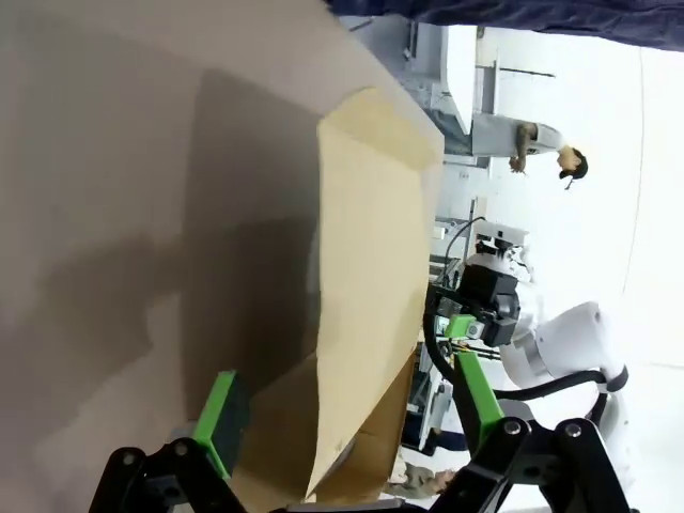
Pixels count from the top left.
Find out if the point at (336, 354) is farther than 20 cm from the camera -> Nope
From the camera, how far is the point at (40, 227)? A rough figure will do. Reply in plain English. -> About 11 cm from the camera.
Need depth of the point at (129, 345) from the camera. A rough figure will do. Reply in plain English. -> That's 16 cm.
Range to the point at (662, 340)? A rough figure will do. Reply in plain English. -> Somewhere near 288 cm.
What depth does the camera see the point at (151, 226) at? A rough figure will do. Reply in plain English. -> Estimated at 16 cm.
please estimate depth for the point at (532, 187)
A rough figure will do. Reply in plain English. -> That's 339 cm.
From the camera, how far is the point at (332, 485)? A rough figure will do. Reply in plain English. -> Maybe 40 cm.
Please determine how far apart the point at (332, 485) and the point at (662, 340) are. A rough figure will do. Reply in plain English. -> Estimated: 409 cm.
